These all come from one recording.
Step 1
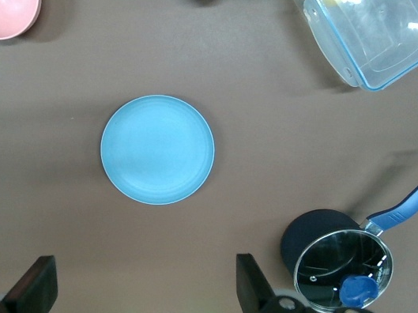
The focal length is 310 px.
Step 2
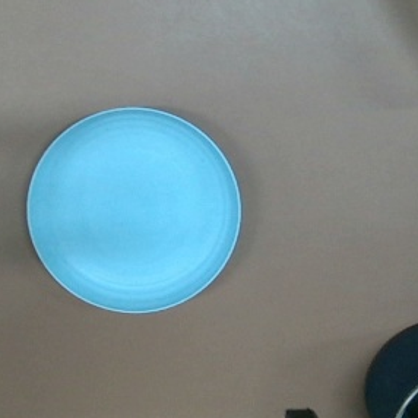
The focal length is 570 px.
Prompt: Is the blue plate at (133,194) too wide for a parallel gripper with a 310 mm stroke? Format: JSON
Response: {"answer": false}

